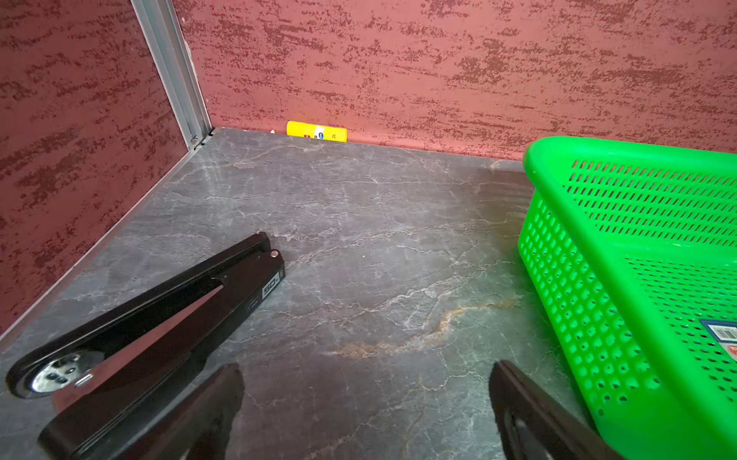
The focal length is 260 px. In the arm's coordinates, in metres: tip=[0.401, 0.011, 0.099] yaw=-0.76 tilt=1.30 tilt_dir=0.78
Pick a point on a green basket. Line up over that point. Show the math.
Green basket: pixel (578, 298)
Spot straight below the gripper: (351, 435)
Offset right in the image ≈ 0.149 m
Offset up in the image ≈ 0.063 m
Image right, in the arm's axes = (cos(yaw), sin(yaw)) = (cos(-0.76), sin(-0.76)) = (0.725, -0.689)
Image up, in the arm's axes = (-sin(yaw), cos(yaw)) = (0.689, 0.725)
Move = offset right × image right + offset up × image up = 0.149 × (0.725, -0.689) + 0.063 × (0.689, 0.725) = (0.151, -0.057) m
New position = tip + move = (0.401, 0.011) + (0.151, -0.057) = (0.552, -0.046) m
Distance to move = √(0.151² + (-0.057)²) = 0.161 m
Lined up before the move (within 0.02 m)? 0.161 ≥ 0.02, so no
